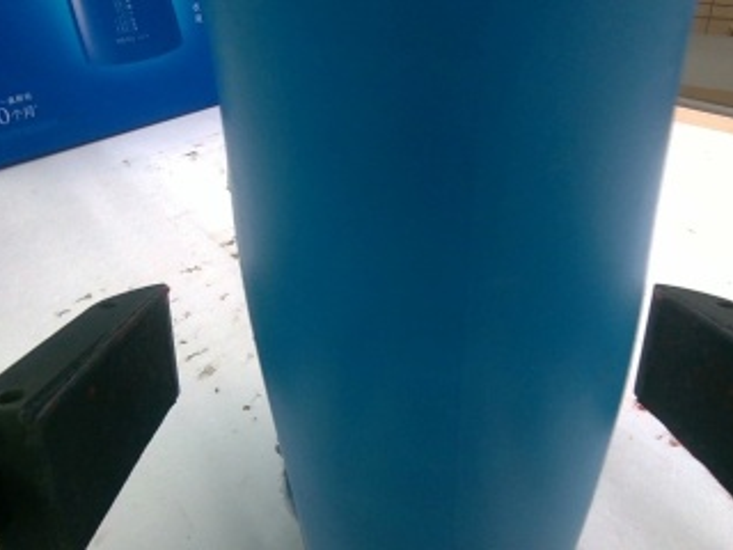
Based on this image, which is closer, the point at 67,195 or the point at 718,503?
the point at 718,503

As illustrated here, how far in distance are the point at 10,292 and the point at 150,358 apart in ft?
0.693

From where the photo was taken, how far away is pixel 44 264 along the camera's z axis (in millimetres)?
257

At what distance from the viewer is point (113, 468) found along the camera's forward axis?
0.071 metres

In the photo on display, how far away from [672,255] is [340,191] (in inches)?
8.75

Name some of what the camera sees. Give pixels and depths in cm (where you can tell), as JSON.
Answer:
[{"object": "blue box", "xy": [44, 69], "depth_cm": 33.7}, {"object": "blue bottle", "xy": [447, 250]}, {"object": "scuffed white sheet", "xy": [104, 230], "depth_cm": 27.8}]

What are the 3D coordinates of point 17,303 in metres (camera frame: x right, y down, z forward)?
(-0.167, 0.014, 0.234)

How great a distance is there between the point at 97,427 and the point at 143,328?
1.8 centimetres

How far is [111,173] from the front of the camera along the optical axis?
0.335 metres

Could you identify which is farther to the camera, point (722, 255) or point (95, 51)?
point (95, 51)

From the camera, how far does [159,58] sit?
380 mm

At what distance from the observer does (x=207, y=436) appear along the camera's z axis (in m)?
0.166

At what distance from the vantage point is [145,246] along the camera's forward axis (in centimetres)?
26.2

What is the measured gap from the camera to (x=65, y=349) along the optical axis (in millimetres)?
69

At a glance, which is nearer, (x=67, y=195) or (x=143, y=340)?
(x=143, y=340)

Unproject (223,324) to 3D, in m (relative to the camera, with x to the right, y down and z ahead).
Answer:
(-0.061, 0.021, 0.209)

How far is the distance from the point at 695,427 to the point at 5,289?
28.5 centimetres

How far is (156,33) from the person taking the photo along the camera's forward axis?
37.2 centimetres
